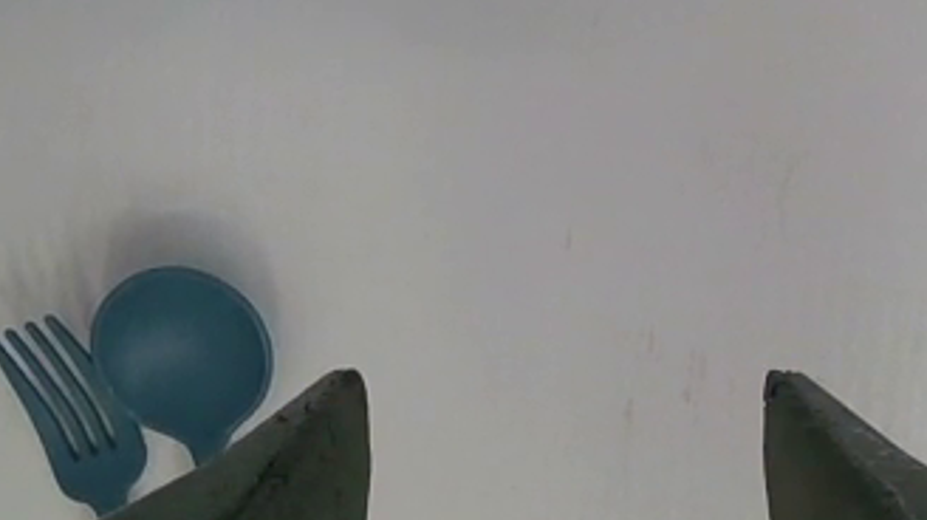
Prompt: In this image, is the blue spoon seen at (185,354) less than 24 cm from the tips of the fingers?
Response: Yes.

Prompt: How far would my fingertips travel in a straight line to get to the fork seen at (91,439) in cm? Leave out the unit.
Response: 16.8

